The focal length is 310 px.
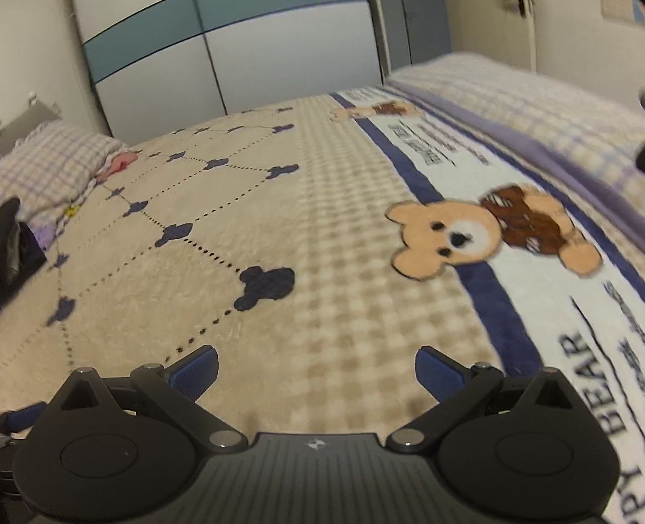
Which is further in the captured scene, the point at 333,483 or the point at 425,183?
the point at 425,183

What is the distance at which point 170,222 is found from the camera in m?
0.445

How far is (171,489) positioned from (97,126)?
6.901 ft

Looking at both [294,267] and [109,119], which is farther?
[109,119]

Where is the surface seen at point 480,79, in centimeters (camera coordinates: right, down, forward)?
(41.7, -48.5, 63.5)

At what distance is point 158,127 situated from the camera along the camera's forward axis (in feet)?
4.901

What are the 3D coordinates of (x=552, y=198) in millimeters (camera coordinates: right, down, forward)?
(290, -82, 306)

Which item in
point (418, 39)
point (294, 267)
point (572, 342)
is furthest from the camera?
point (418, 39)

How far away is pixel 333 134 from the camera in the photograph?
2.062 ft

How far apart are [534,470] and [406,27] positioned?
12.073 ft

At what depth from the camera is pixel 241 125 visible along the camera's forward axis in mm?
891

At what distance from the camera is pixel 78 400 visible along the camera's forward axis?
59 mm

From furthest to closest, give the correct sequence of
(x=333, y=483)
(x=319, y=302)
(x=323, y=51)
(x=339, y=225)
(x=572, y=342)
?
(x=323, y=51), (x=339, y=225), (x=319, y=302), (x=572, y=342), (x=333, y=483)

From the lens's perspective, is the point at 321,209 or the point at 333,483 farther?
the point at 321,209

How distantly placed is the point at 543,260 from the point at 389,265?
0.153m

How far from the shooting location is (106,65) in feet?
3.891

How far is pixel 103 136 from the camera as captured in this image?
896 millimetres

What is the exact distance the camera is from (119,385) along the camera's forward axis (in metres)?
0.070

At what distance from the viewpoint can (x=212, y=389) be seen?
209mm

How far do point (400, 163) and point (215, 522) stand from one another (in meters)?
0.482

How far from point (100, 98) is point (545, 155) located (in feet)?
6.821

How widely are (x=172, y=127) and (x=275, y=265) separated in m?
1.647

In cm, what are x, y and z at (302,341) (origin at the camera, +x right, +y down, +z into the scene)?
(-1.5, 6.1, 23.2)
